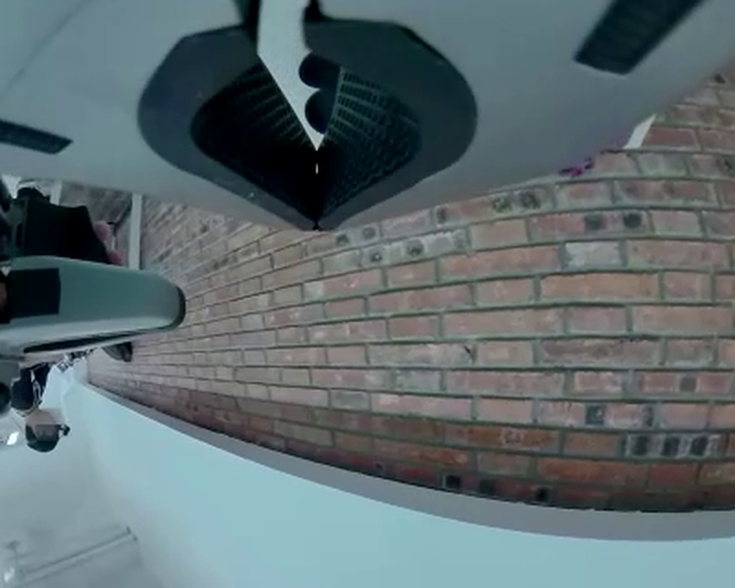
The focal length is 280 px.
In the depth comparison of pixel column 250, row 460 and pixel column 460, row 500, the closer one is pixel column 460, row 500.
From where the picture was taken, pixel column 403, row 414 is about 0.60 m away.
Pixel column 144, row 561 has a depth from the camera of 1.26 m.
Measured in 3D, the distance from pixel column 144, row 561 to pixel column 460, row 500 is 3.07 m.
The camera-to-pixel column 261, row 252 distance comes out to 0.86 m.
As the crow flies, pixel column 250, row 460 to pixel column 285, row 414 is 0.18 m.
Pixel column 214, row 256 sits 1.00 m from the camera.
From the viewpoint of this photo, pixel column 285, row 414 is 0.76 m away.
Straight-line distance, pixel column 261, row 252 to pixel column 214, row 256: 0.29 m.
